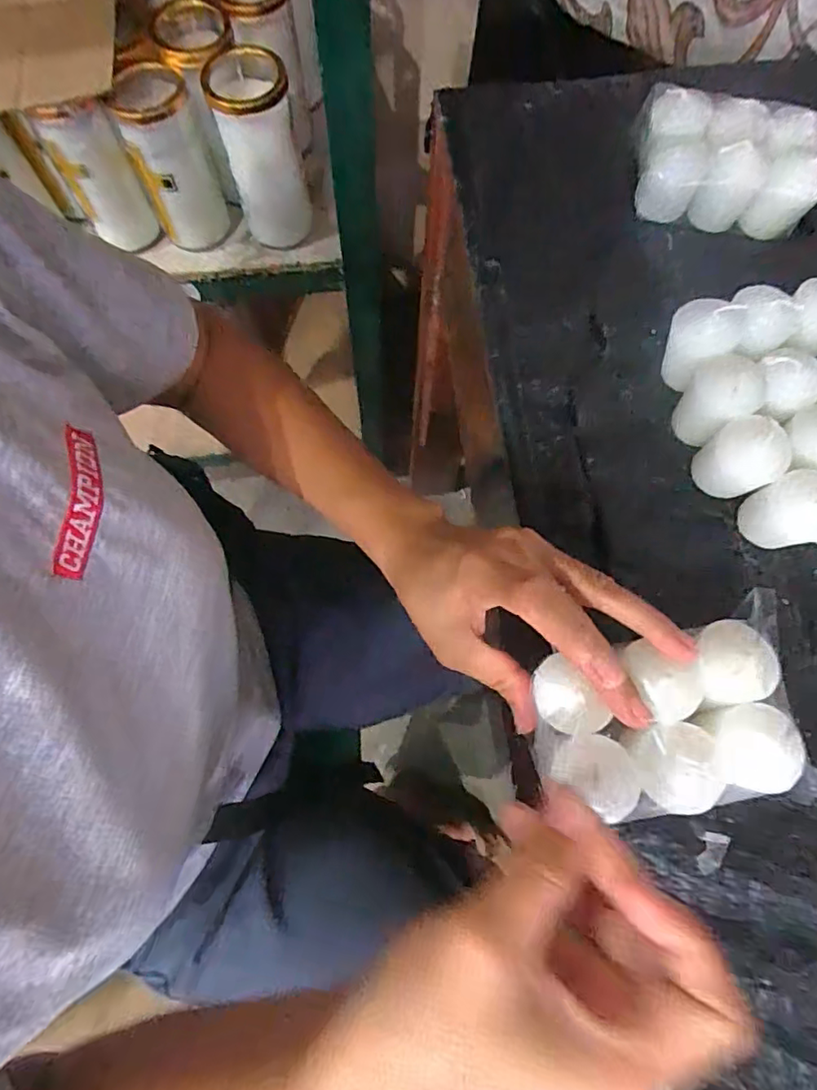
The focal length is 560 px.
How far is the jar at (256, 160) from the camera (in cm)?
50.9
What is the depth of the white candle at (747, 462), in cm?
31.4
